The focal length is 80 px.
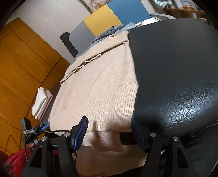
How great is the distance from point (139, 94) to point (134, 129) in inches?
2.69

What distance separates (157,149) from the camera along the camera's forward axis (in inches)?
1.91

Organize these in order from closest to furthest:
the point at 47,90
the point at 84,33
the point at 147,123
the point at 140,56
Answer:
the point at 147,123 < the point at 140,56 < the point at 47,90 < the point at 84,33

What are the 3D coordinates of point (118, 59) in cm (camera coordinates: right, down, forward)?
(2.8, -10.5, 23.2)

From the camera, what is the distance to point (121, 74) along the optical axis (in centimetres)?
17.8

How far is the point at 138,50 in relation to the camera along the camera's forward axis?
0.706 ft

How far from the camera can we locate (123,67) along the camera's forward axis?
0.629ft

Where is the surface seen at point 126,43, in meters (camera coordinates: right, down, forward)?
(0.063, -0.188, 0.262)

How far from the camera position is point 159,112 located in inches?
4.10

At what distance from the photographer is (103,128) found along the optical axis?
12.6 centimetres

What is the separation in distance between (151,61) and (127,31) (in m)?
0.301

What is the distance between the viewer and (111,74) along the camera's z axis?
8.05 inches

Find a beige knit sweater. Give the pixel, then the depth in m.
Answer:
[98, 88], 0.198 m

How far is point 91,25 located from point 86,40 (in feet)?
0.752

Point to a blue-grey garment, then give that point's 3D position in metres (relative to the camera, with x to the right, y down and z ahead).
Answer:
[103,35], at (-0.061, -0.649, 0.745)

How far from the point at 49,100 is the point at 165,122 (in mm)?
704

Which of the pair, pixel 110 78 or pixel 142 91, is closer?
pixel 142 91

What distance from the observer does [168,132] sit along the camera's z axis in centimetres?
8.3

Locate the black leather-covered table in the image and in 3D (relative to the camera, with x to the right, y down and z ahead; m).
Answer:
(176, 68), at (0.131, -0.052, 0.116)

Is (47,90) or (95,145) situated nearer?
(95,145)
